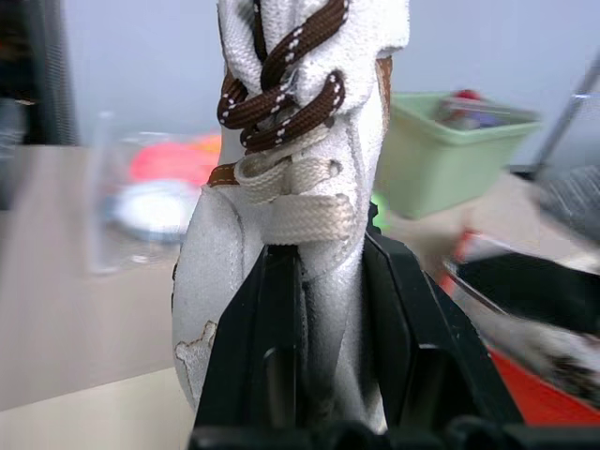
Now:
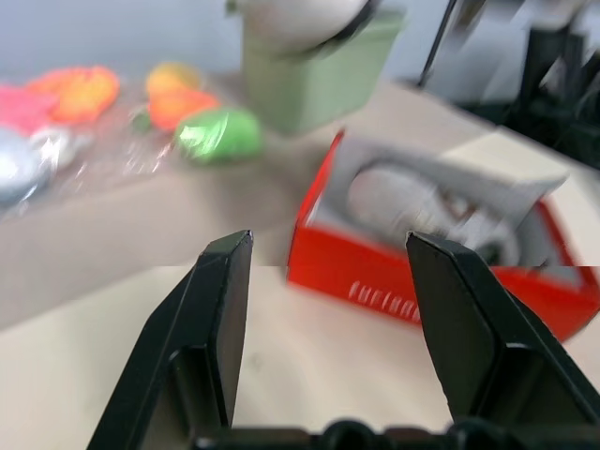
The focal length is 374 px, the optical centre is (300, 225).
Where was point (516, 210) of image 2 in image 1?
out of view
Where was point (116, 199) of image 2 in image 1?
hidden
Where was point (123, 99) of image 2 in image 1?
hidden
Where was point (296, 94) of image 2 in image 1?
[422, 181]
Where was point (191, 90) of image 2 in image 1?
hidden
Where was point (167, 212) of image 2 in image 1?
hidden
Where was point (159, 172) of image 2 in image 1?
hidden
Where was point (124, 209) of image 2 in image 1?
hidden
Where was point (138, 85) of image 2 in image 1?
hidden
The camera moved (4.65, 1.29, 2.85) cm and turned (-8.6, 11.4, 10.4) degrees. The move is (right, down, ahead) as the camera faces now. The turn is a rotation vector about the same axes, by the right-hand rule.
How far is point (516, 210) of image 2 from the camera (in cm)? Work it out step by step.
Match in image 1: out of view, so can't triangulate
Estimated depth ≈ 34.2 cm
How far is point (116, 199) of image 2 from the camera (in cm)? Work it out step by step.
Match in image 1: hidden, so can't triangulate
Estimated depth ≈ 34.1 cm
